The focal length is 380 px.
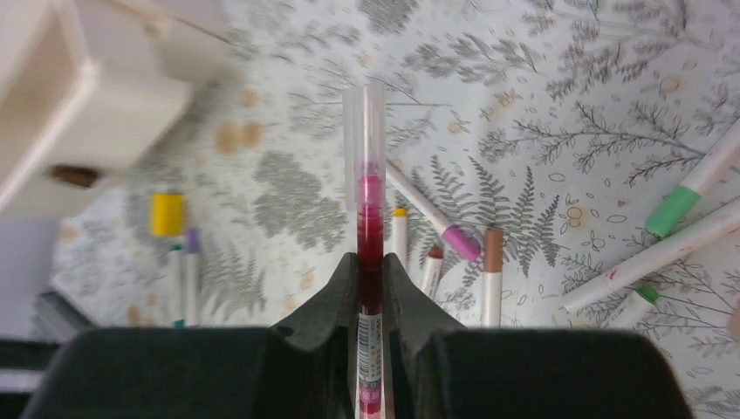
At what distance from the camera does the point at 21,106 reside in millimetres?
426

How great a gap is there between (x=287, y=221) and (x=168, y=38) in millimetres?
209

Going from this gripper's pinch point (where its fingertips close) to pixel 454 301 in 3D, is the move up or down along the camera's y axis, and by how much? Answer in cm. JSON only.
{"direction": "down", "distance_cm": 5.1}

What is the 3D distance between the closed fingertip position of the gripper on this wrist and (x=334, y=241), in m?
0.206

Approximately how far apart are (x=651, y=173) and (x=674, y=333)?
99 millimetres

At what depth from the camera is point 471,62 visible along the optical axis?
28.7cm

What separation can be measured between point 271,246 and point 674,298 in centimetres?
33.3

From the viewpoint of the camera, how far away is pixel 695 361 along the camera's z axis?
0.731ft

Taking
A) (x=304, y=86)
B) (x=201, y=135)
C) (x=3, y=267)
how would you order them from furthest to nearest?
(x=3, y=267) > (x=201, y=135) > (x=304, y=86)

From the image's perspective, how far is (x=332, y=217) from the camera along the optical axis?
13.91 inches

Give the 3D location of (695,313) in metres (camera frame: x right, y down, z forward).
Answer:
(0.192, 0.060, 0.222)

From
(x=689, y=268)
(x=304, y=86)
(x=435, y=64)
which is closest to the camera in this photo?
(x=689, y=268)

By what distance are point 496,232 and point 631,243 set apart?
8.3 centimetres

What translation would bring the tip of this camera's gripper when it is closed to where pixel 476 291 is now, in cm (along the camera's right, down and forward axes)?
(7.9, 4.1, 13.8)

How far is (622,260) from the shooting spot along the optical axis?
0.240 meters

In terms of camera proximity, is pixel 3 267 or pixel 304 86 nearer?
pixel 304 86

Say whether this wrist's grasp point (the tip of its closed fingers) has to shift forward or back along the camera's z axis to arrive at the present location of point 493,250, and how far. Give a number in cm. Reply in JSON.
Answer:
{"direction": "forward", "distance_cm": 12.3}

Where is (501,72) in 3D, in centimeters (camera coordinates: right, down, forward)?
(9.4, -10.4, 27.6)

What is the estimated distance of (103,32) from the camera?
302 mm

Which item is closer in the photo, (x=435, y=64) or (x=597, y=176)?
(x=597, y=176)

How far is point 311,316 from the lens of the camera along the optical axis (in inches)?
3.26

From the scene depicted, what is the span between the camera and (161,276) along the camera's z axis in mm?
491

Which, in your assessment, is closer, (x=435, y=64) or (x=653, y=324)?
(x=653, y=324)

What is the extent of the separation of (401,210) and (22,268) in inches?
28.85

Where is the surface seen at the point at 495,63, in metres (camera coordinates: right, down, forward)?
(0.090, -0.112, 0.279)

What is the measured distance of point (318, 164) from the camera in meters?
0.361

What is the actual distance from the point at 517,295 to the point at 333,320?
0.742ft
